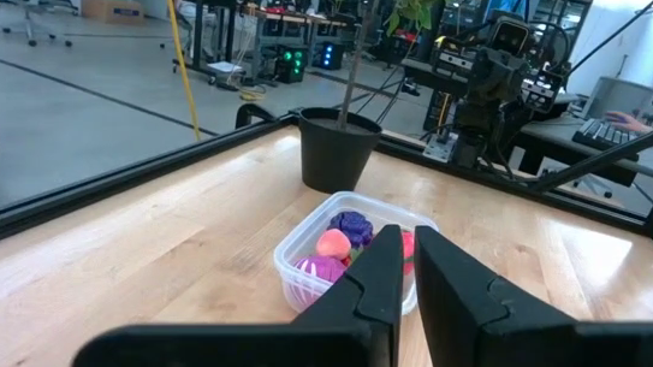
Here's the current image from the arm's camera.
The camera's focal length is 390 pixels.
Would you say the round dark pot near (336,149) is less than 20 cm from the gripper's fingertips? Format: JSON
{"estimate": false}
